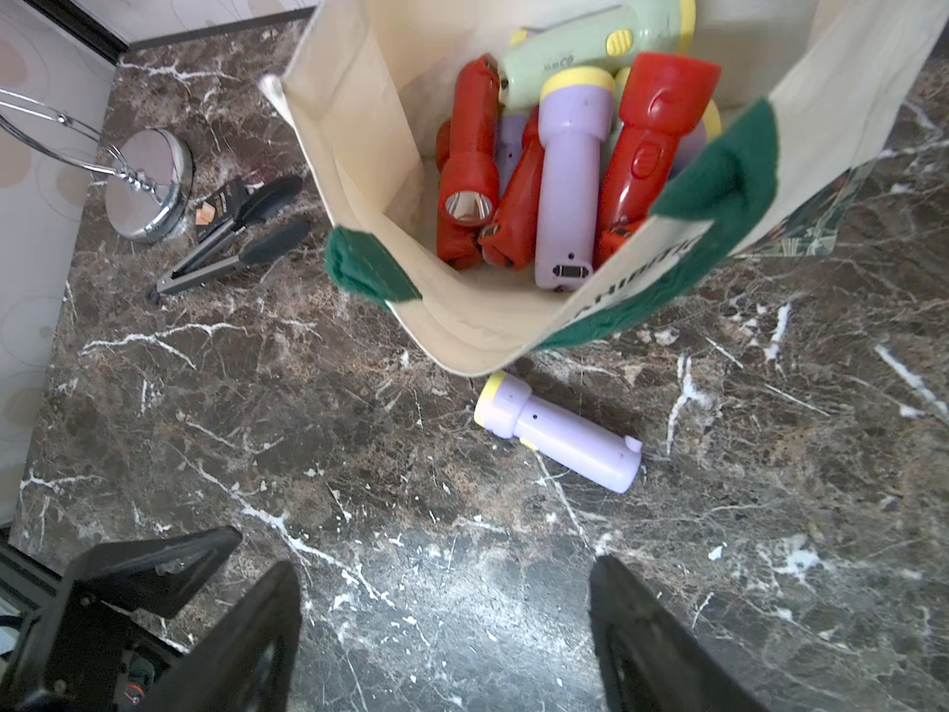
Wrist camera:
left shift needed to align gripper with the lilac flashlight located at (601, 455)? (yes/no)
Answer: no
how far till the fingertips are even with the lilac flashlight located at (601, 455)
Use cm. Digits only.
Answer: 16.1
